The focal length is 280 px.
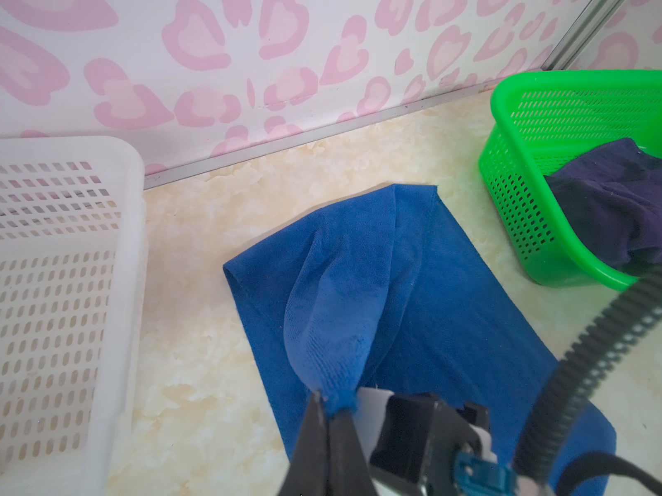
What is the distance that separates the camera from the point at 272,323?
0.284 m

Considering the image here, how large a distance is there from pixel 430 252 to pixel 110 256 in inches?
14.03

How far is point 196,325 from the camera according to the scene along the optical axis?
0.277m

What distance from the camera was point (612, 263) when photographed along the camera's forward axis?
25.9 centimetres

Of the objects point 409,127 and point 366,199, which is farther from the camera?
point 409,127

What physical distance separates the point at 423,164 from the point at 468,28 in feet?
0.654

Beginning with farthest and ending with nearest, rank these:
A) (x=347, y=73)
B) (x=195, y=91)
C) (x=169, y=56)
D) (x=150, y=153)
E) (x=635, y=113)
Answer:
1. (x=635, y=113)
2. (x=347, y=73)
3. (x=150, y=153)
4. (x=195, y=91)
5. (x=169, y=56)

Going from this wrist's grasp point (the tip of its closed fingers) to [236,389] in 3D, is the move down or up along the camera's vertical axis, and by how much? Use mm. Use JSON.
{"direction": "down", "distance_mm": 74}

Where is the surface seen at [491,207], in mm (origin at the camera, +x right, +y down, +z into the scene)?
(218, -52, 381)

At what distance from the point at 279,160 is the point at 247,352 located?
0.756ft

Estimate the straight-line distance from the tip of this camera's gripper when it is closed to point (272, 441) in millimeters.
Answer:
194

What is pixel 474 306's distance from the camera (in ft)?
1.043

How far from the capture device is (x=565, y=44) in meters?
0.522

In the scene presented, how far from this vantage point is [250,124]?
0.373 meters

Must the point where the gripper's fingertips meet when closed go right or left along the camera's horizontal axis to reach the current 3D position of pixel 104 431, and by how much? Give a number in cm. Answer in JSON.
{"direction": "left", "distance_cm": 12.2}

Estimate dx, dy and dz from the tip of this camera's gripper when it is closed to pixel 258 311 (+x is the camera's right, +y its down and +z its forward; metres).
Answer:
(-0.073, 0.011, 0.194)

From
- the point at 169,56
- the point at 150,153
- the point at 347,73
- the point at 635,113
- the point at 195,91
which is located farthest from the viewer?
the point at 635,113

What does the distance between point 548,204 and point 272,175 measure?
0.302 metres

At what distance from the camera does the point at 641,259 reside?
0.837 feet

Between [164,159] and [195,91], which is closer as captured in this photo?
[195,91]

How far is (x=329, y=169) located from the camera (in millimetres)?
376

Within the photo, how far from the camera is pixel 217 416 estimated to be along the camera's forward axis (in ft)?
0.815

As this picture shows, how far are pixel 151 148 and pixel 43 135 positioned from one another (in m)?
0.094

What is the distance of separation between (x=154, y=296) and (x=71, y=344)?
0.075 m

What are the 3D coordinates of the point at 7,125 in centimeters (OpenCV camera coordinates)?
(-30.5, -10.8, 25.5)

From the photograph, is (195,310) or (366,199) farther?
(366,199)

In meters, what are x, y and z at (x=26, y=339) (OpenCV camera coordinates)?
(-0.279, 0.079, 0.248)
